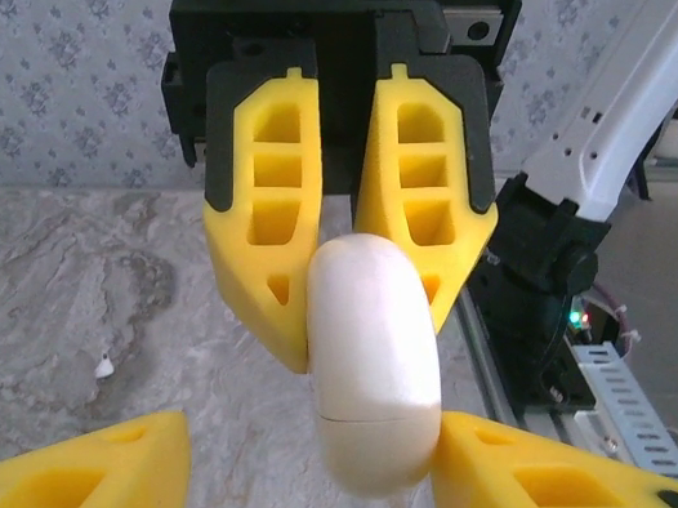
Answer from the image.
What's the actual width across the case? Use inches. 0.8 inches.
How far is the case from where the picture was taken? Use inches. 3.0 inches.
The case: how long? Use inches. 1.7 inches.
